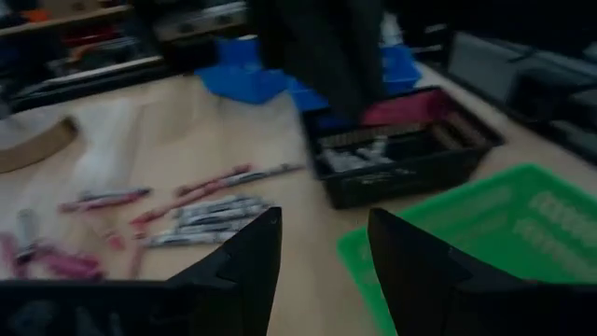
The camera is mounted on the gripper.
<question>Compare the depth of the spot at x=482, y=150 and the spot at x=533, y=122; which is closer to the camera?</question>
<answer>The spot at x=482, y=150, I think.</answer>
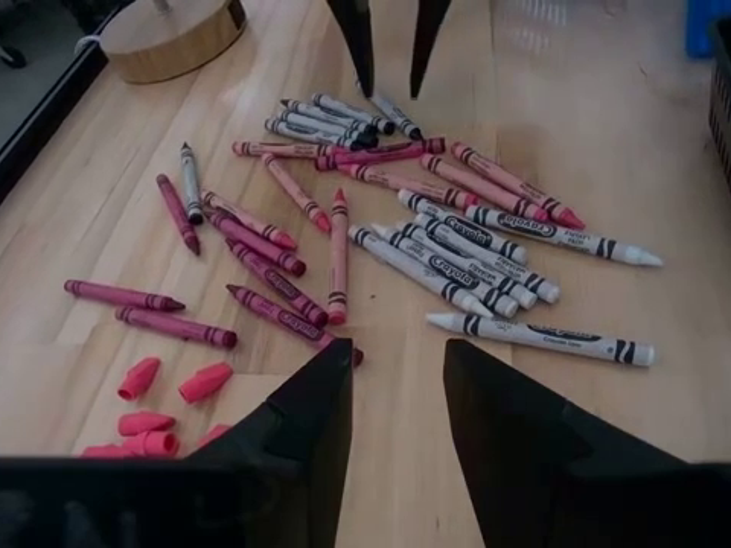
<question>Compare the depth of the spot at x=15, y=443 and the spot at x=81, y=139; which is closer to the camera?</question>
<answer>The spot at x=15, y=443, I think.</answer>
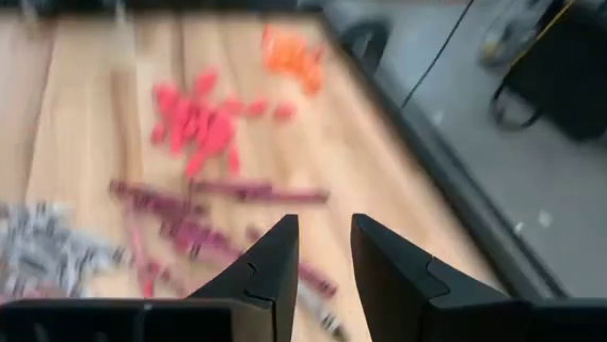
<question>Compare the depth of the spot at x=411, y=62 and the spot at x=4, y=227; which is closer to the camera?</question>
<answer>The spot at x=4, y=227, I think.</answer>
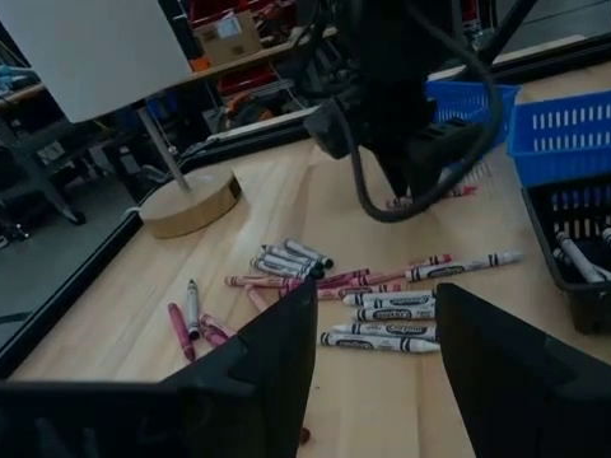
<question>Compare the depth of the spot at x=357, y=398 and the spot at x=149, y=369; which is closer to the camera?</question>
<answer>The spot at x=357, y=398, I think.</answer>
